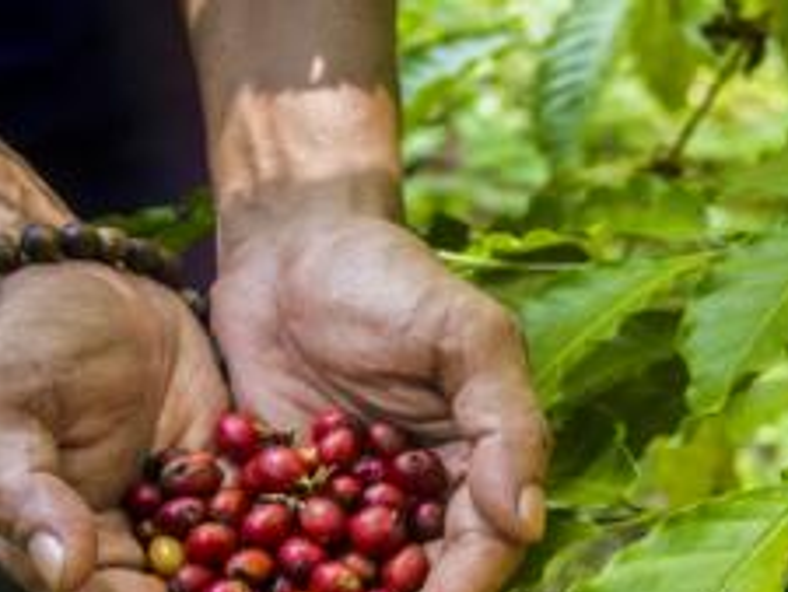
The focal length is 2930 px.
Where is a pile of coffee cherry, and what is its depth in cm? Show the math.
Pixel: (295, 527)
Edges: (131, 520), (443, 530)
Span in the image = sqrt((443 - 131)**2 + (530 - 520)**2) = 312 px
Physical span ~ 9.4 cm
Depth = focal length * physical span / span in the image = 2930 * 9.4 / 312 = 88.3 cm
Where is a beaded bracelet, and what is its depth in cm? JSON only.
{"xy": [43, 253], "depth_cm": 87.4}
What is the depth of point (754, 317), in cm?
80.8
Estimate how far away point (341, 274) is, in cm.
87.9
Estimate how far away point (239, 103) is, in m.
0.941
